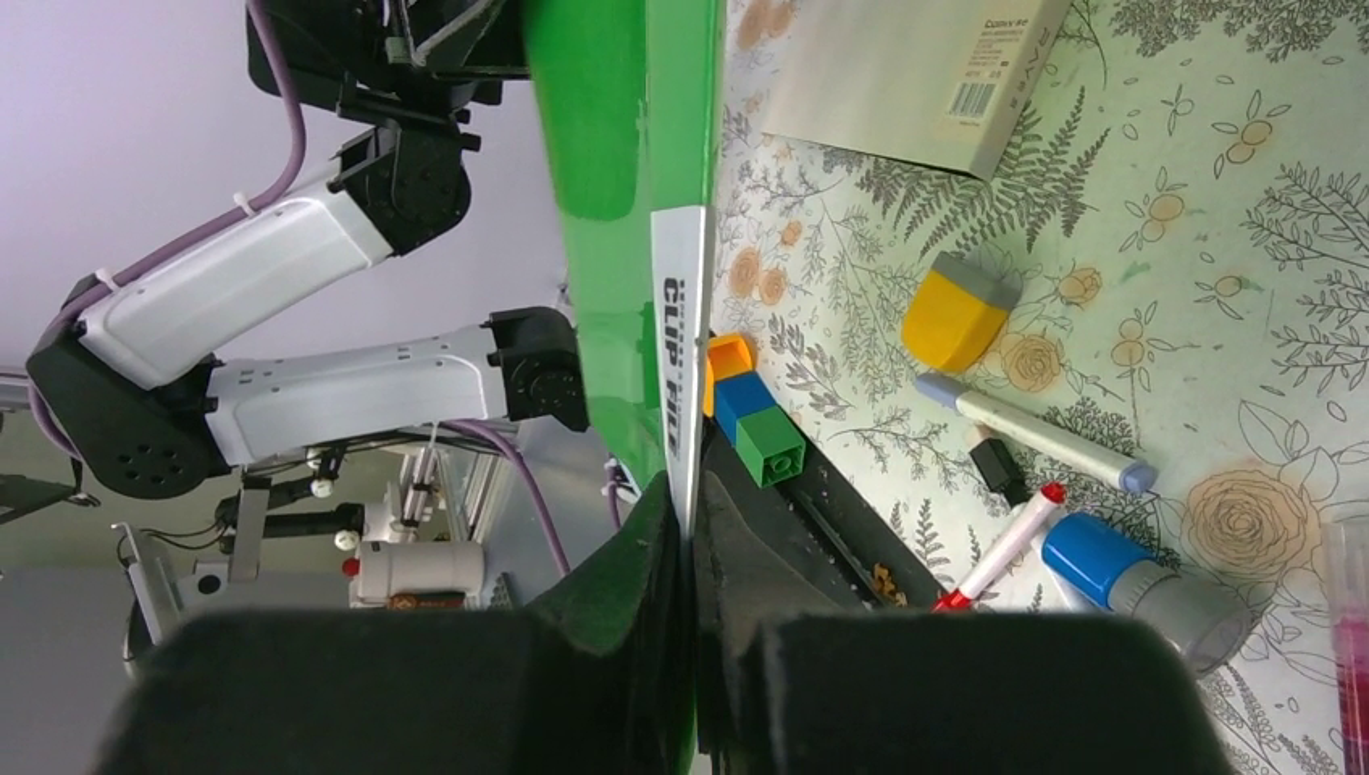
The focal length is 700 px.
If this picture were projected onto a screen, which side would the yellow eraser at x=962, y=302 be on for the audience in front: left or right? Right
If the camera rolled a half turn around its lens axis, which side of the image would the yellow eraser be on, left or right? Left
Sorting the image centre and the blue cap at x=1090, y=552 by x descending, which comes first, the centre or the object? The object
